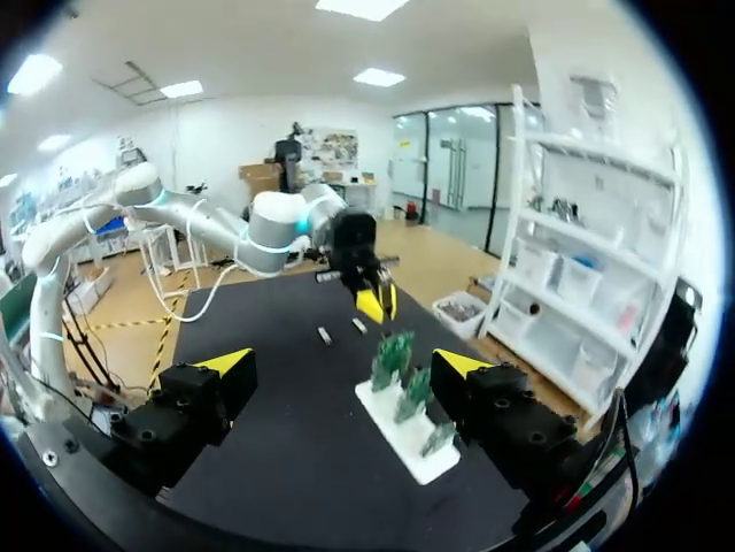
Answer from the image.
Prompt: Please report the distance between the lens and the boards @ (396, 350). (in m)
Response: 0.36

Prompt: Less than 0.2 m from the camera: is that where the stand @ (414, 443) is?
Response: no

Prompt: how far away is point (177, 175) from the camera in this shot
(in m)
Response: 3.15

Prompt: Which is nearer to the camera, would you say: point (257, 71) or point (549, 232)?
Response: point (549, 232)

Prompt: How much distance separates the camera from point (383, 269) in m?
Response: 0.37

